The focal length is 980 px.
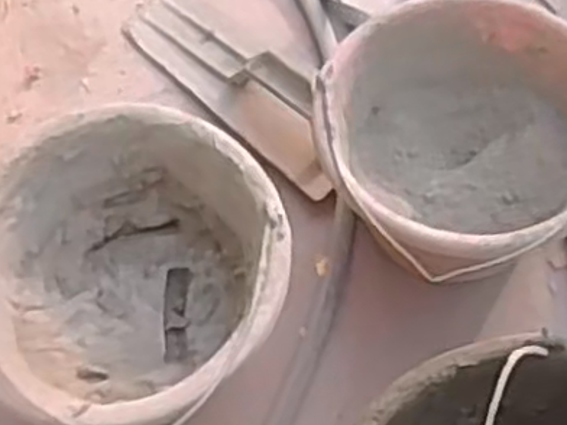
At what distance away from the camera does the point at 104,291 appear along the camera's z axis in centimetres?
83.7

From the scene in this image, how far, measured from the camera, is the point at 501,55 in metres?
0.842

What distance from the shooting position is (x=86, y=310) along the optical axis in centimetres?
82.1

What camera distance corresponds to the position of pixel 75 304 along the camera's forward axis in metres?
0.821

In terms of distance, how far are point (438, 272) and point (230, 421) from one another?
0.247 metres

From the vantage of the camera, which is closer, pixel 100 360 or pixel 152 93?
pixel 100 360

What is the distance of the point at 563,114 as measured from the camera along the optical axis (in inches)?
31.91

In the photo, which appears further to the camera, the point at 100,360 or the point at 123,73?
the point at 123,73

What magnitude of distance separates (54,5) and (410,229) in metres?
0.496

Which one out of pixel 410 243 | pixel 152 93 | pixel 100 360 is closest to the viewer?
pixel 410 243

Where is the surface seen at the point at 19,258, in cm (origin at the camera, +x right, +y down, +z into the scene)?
(-21.1, 3.6, 79.2)

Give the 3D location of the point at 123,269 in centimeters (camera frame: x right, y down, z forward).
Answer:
(-13.6, 4.9, 84.5)

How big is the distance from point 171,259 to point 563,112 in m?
0.353

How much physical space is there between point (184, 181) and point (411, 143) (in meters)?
0.202

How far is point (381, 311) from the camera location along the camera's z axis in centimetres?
86.8

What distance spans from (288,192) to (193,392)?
0.262 metres

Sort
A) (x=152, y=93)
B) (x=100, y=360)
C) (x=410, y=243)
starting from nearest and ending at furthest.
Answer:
1. (x=410, y=243)
2. (x=100, y=360)
3. (x=152, y=93)

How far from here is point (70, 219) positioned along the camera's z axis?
820mm

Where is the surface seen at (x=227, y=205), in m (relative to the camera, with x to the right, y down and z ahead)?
(-0.044, -0.005, 0.776)

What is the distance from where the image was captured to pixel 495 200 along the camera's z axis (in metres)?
0.830

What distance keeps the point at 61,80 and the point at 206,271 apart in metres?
0.278

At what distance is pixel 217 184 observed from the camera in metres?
0.779
